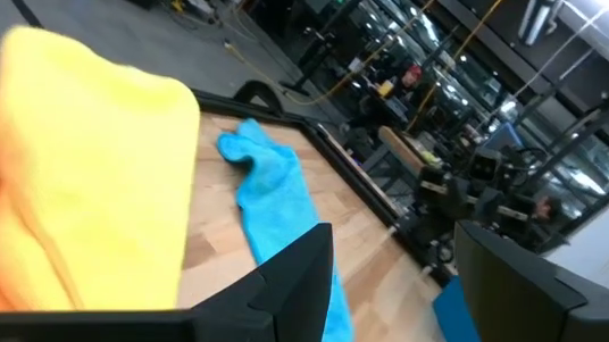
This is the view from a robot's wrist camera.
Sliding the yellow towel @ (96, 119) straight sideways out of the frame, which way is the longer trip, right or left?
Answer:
right
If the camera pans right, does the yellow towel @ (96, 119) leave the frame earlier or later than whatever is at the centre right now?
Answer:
earlier
